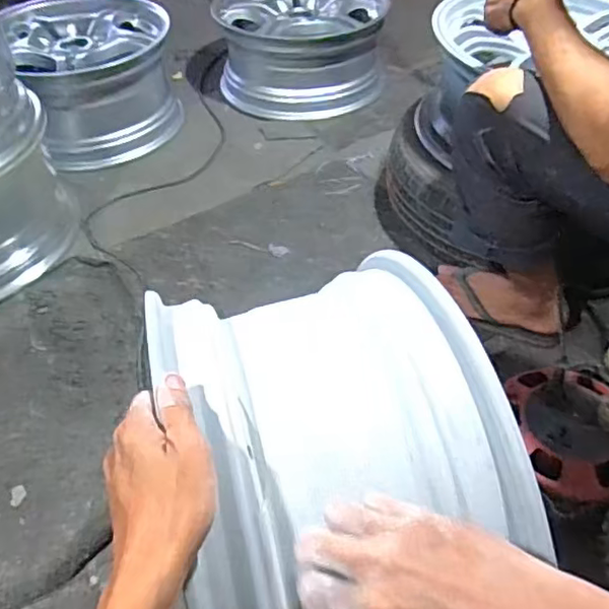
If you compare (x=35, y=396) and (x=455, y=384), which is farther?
(x=35, y=396)

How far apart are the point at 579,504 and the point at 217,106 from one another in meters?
1.243

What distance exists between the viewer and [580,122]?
683 mm

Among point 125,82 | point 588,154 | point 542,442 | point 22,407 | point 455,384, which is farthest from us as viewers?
point 125,82

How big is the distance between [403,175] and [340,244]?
17.6 cm

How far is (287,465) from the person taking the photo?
1.407 feet

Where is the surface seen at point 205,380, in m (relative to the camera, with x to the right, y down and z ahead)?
(-0.071, 0.054, 0.447)

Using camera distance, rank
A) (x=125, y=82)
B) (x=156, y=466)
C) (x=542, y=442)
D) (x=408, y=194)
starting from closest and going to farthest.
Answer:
(x=156, y=466), (x=542, y=442), (x=408, y=194), (x=125, y=82)

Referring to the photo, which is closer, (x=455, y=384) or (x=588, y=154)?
(x=455, y=384)

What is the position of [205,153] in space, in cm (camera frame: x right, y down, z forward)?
(-22.9, -34.9, 142.7)

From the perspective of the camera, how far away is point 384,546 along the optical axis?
1.119 ft

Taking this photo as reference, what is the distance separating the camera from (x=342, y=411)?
44.5cm

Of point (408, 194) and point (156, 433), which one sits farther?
point (408, 194)

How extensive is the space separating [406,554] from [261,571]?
4.10 inches

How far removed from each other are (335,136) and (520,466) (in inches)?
45.38

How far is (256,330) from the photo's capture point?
52.8 centimetres

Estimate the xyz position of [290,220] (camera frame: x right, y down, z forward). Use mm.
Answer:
(-28, -171, 1259)

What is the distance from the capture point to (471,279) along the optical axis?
1075 mm

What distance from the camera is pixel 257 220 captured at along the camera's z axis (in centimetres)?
126.3

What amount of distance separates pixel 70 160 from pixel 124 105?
6.95 inches

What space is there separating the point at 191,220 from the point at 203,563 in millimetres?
964

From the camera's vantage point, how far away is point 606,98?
0.649 meters

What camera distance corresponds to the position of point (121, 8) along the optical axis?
1494mm
